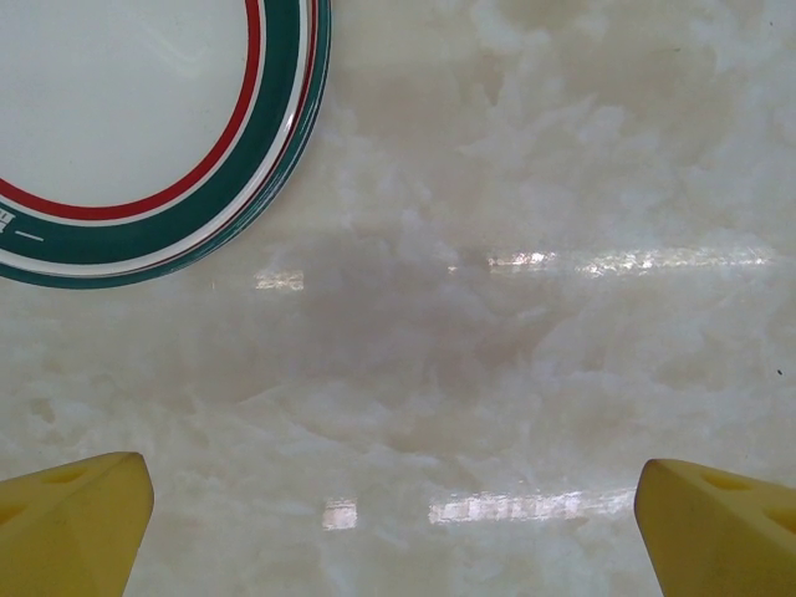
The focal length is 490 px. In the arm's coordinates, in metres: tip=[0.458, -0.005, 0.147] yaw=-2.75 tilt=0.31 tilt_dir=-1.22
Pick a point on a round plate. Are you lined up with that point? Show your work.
Round plate: at (83, 156)
Where the gripper would land: (389, 336)
Gap right in the picture ≈ -0.132 m
Gap up in the picture ≈ 0.081 m
Picture right, in the arm's axes = (cos(yaw), sin(yaw)) = (cos(-2.75), sin(-2.75)) = (-0.924, -0.382)
Picture up, in the arm's axes = (-sin(yaw), cos(yaw)) = (0.382, -0.924)
Move = gap right × picture right + gap up × picture up = -0.132 × (-0.924, -0.382) + 0.081 × (0.382, -0.924) = (0.153, -0.024) m
Goal = tip + move = (0.458, -0.005) + (0.153, -0.024) = (0.611, -0.029) m
Distance to move = √(0.153² + (-0.024)²) = 0.155 m
Lined up (within 0.02 m)? 0.155 ≥ 0.02, so no
